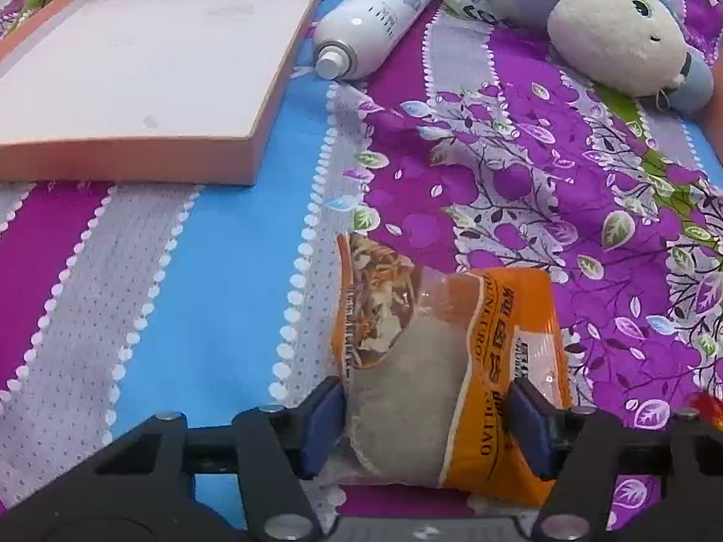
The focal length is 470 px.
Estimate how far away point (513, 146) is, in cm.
29.6
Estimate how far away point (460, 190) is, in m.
0.269
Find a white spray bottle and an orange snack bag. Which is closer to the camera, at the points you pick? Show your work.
White spray bottle: pixel (357, 35), depth ≈ 29.8 cm
Orange snack bag: pixel (427, 347), depth ≈ 14.6 cm
Comparison: 14.6 < 29.8
Closer: orange snack bag
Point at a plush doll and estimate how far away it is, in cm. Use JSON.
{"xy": [612, 29], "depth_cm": 34.0}
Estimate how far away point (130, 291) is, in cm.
18.1
